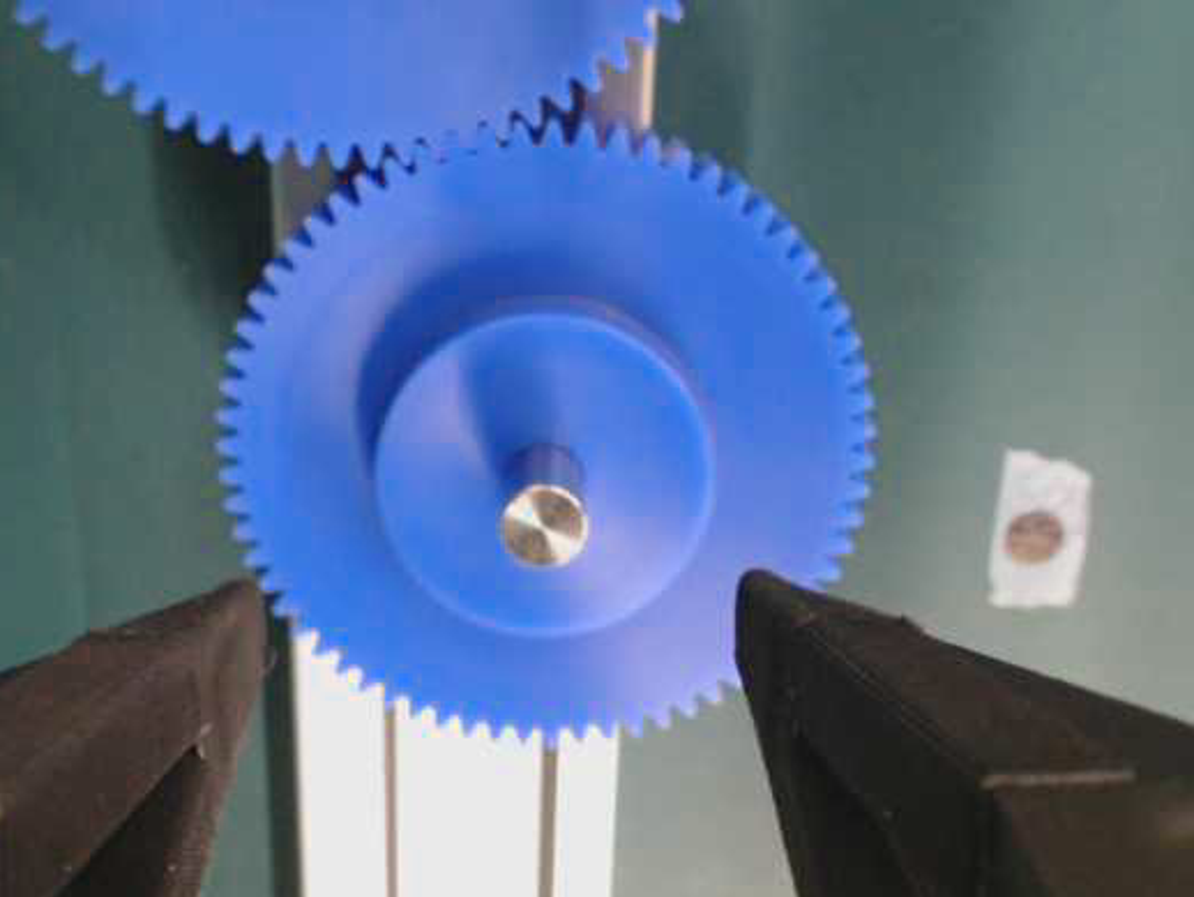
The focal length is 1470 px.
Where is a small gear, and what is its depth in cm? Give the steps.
Location: (547, 386)
Edge pixels: (327, 648), (764, 202)
Span in the image = √((764 - 327)² + (648 - 202)²) = 624 px
Physical span ≈ 10.1 cm
Depth = focal length · physical span / span in the image = 1470 · 10.1 / 624 = 23.8 cm
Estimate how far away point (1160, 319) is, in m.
0.278
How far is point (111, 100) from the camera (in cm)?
26.2
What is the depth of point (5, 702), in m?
0.119
